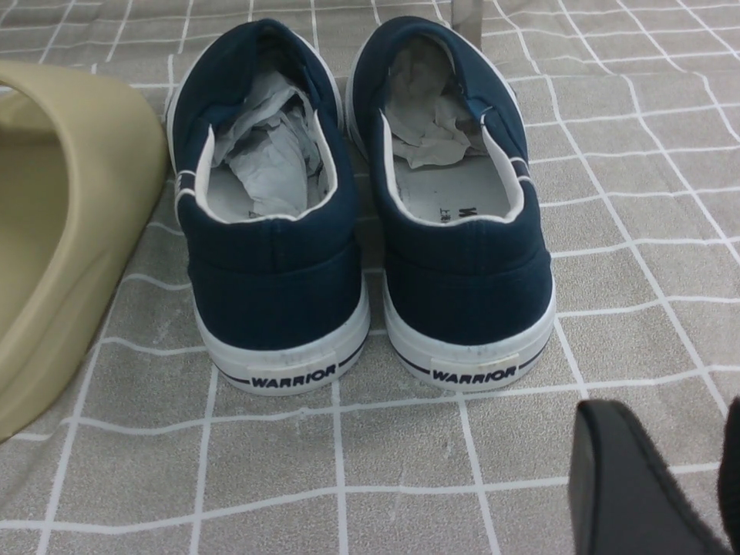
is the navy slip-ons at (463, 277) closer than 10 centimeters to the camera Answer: nope
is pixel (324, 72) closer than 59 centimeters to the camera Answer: yep
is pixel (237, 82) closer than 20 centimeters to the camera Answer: nope
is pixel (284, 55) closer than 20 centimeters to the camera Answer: nope
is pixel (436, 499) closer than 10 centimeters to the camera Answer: nope
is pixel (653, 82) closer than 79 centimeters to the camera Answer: yep
